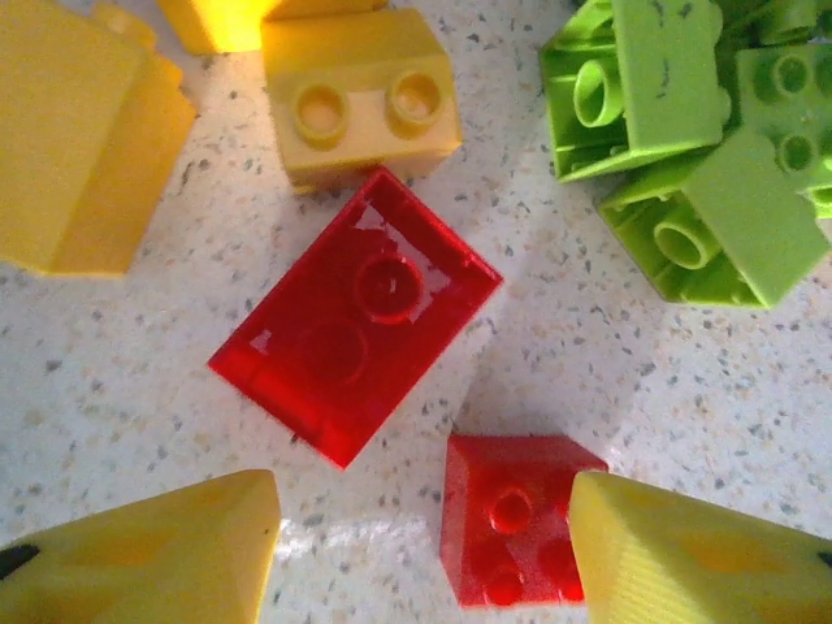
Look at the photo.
* **side offset from the fingertips to the yellow brick at 362,96 (cm):** 1 to the left
* **wrist image vertical delta from the gripper's centerline to the yellow brick at 362,96 (cm):** 7 up
* **the yellow brick at 362,96 ahead of fingertips along the gripper's pointing direction (cm):** 2
